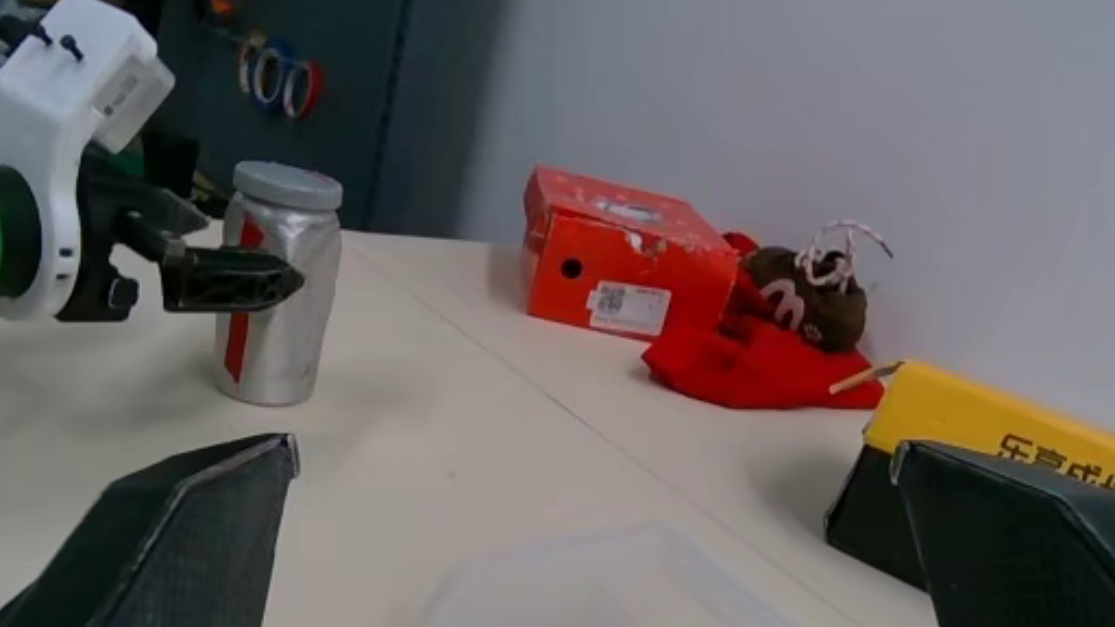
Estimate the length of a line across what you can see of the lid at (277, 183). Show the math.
Real span ≈ 4.8 cm
Edge pixels: (236, 174), (340, 198)
Span in the image = √((340 − 236)² + (198 − 174)²) = 107 px
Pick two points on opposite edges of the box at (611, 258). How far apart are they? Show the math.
Real span ≈ 17.6 cm
Edge pixels: (525, 238), (733, 287)
Span in the image = √((733 − 525)² + (287 − 238)²) = 214 px
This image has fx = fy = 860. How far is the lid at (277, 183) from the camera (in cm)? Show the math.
Depth = focal length × real span ÷ span in the image = 860 × 4.8 ÷ 107 = 38.6 cm
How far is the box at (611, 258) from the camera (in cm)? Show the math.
Depth = focal length × real span ÷ span in the image = 860 × 17.6 ÷ 214 = 70.7 cm
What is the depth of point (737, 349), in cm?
66.8
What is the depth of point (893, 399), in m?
0.436
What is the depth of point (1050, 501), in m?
0.072
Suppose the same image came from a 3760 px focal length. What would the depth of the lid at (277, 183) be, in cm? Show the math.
Depth = focal length × real span ÷ span in the image = 3760 × 4.8 ÷ 107 = 168.7 cm
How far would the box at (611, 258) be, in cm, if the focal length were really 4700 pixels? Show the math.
Depth = focal length × real span ÷ span in the image = 4700 × 17.6 ÷ 214 = 386.5 cm
